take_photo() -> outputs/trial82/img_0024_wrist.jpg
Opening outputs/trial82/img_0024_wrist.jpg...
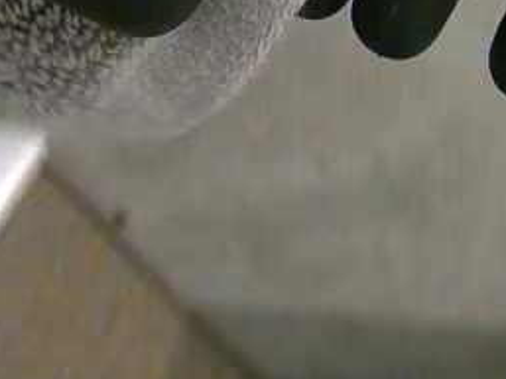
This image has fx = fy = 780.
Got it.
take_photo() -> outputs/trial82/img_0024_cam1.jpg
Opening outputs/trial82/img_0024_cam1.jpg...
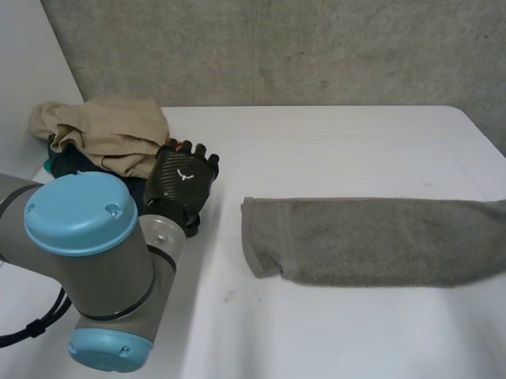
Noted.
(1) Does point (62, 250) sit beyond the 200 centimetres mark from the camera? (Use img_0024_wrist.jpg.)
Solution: no
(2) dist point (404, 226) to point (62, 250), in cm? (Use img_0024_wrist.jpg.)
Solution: 45.7
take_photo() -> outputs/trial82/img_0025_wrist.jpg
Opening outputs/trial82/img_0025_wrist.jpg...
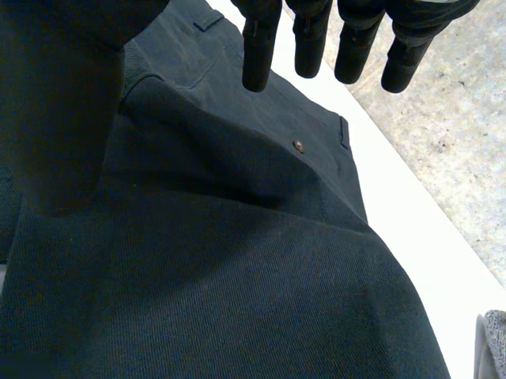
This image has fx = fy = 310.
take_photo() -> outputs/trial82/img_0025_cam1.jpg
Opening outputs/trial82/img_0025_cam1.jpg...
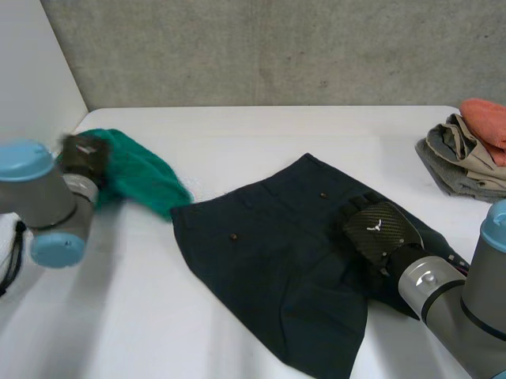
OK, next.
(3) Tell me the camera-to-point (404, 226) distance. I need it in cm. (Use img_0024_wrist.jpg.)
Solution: 104.7
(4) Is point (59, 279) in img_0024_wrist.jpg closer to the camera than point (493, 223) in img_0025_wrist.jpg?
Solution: no
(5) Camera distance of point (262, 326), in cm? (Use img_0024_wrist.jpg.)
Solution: 133.3
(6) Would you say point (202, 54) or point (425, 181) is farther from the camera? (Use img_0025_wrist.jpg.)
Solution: point (425, 181)
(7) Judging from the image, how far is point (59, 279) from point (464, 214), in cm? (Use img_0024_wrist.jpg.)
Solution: 53.5
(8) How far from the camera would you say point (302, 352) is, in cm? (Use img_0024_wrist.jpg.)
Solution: 136.6
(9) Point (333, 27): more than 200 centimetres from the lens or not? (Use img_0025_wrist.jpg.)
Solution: no
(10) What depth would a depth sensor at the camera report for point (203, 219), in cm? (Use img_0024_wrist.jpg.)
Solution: 115.5
